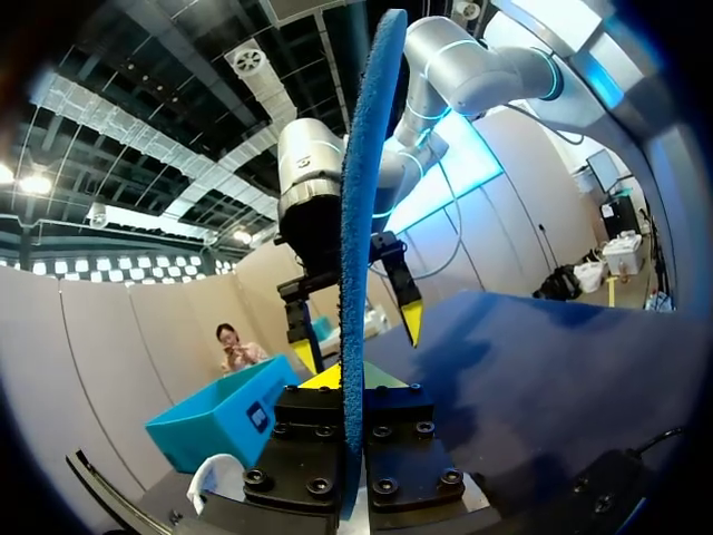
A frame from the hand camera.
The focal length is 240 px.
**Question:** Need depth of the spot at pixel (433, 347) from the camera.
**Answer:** Roughly 54 cm.

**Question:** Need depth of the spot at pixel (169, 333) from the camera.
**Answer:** Roughly 162 cm.

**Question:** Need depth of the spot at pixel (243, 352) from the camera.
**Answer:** Roughly 173 cm.

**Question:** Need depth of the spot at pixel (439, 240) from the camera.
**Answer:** Roughly 200 cm.

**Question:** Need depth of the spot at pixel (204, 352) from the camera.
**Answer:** Roughly 185 cm.

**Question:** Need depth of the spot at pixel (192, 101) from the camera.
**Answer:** Roughly 233 cm.

